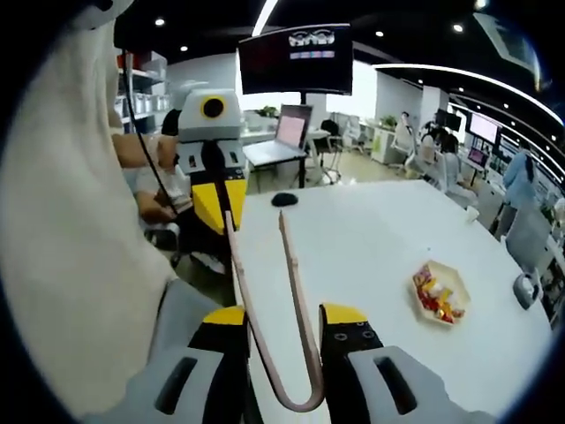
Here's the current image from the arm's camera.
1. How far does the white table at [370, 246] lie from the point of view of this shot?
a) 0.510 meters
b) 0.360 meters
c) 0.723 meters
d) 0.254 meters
a) 0.510 meters
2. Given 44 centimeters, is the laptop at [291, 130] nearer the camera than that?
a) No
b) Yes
a) No
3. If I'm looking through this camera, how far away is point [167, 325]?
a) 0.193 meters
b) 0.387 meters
a) 0.193 meters
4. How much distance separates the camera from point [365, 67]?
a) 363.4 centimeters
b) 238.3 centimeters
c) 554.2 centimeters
a) 363.4 centimeters
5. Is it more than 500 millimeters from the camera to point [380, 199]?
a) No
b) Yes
b) Yes
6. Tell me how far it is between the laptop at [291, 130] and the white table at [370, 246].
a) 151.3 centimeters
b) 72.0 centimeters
b) 72.0 centimeters
